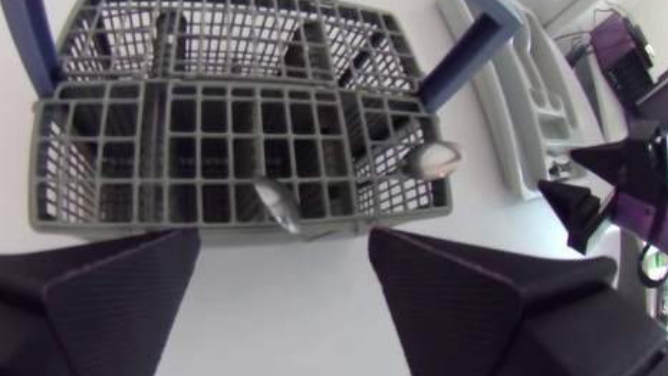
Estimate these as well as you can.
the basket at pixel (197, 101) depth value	13.7 cm
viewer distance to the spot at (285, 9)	17.8 cm
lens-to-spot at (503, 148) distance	37.8 cm
